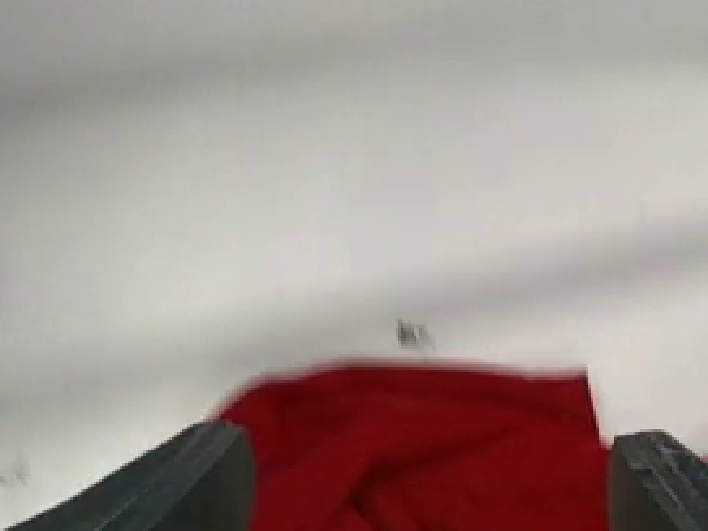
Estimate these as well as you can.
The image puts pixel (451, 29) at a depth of 0.586 meters.
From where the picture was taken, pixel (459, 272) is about 0.523 meters away.
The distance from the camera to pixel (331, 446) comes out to 0.454 meters.
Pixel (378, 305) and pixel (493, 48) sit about 0.170 meters from each other.
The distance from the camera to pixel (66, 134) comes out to 0.562 meters.
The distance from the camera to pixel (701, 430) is 0.484 meters.
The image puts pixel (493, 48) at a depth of 0.580 meters.
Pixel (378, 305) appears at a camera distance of 0.517 meters.
